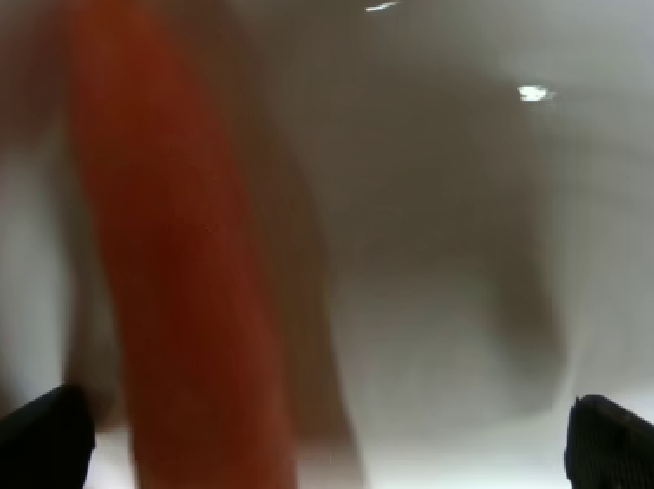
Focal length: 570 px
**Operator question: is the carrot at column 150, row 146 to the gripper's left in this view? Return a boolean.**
true

